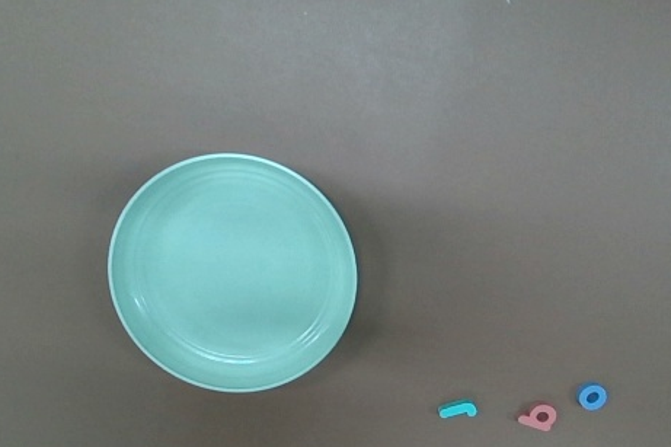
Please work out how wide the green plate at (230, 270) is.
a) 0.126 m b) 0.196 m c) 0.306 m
b) 0.196 m
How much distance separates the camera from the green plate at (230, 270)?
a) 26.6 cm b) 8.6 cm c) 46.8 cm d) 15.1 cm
c) 46.8 cm
